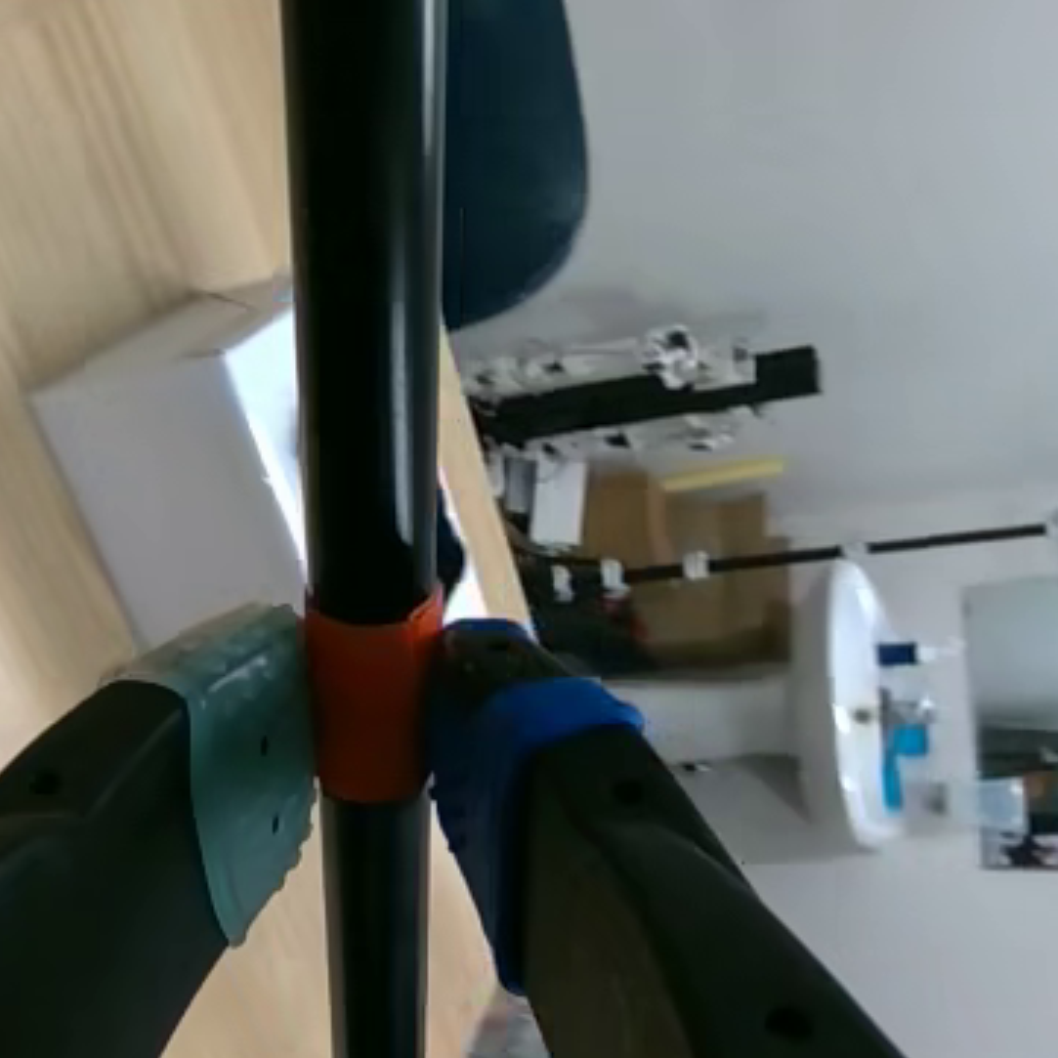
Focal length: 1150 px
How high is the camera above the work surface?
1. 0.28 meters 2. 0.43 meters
1
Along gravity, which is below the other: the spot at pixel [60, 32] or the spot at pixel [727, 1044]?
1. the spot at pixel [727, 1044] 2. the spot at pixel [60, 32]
2
